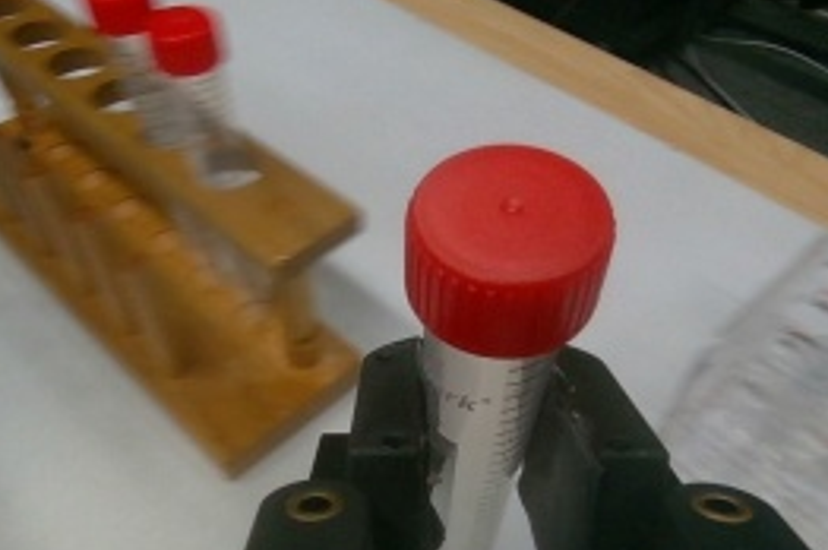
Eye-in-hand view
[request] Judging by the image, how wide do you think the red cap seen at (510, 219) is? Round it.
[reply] 2 cm
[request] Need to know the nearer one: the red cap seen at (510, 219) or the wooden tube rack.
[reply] the red cap
